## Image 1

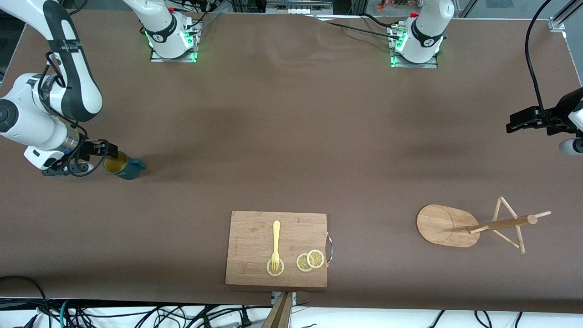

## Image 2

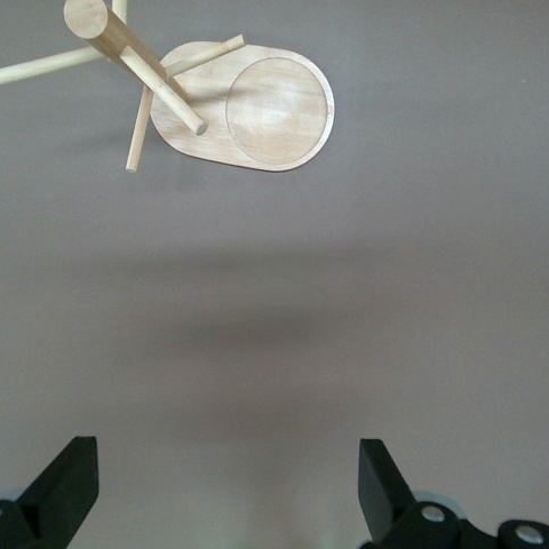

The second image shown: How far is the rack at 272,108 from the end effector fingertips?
Roughly 439mm
